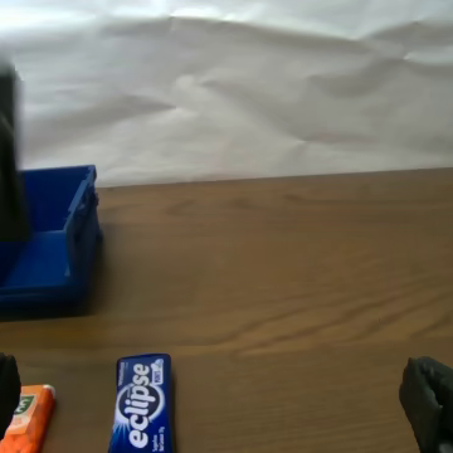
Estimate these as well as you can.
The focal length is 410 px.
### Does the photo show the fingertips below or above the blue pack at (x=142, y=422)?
Above.

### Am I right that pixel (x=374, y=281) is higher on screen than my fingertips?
Yes.

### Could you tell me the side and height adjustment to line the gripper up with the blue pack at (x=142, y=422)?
Left by 4.5 cm; down by 14.6 cm.

